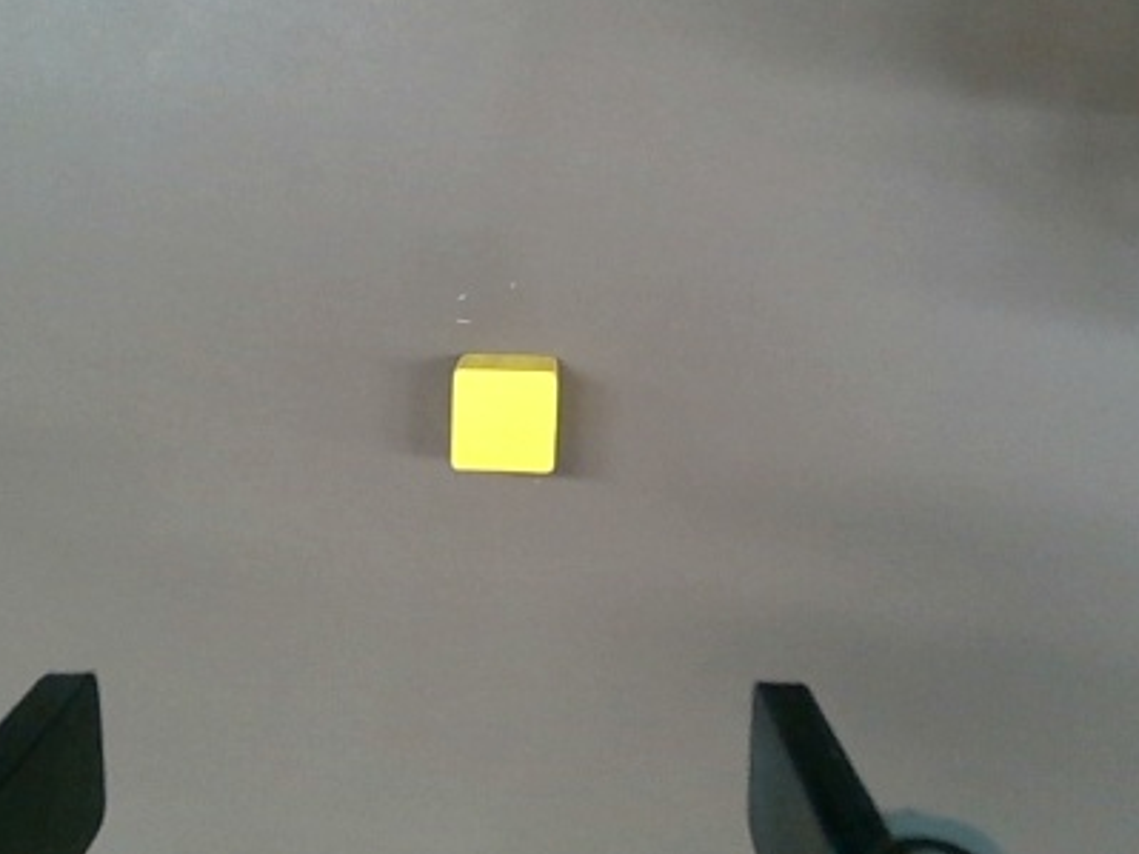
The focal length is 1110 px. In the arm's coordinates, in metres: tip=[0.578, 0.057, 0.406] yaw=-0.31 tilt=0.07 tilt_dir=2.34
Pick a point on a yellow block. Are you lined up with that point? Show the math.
Yellow block: pixel (506, 395)
Going straight down, the gripper lands at: (528, 366)
Error right in the image ≈ -0.010 m
Error up in the image ≈ -0.013 m
Image right, in the arm's axes = (cos(yaw), sin(yaw)) = (cos(-0.31), sin(-0.31)) = (0.952, -0.305)
Image up, in the arm's axes = (-sin(yaw), cos(yaw)) = (0.305, 0.952)
Move = error right × image right + error up × image up = -0.010 × (0.952, -0.305) + (-0.013) × (0.305, 0.952) = (-0.013, -0.009) m
Goal = tip + move = (0.578, 0.057) + (-0.013, -0.009) = (0.565, 0.048) m
Distance to move = √((-0.013)² + (-0.009)²) = 0.016 m
Lined up (within 0.02 m)? 0.016 < 0.02, so yes
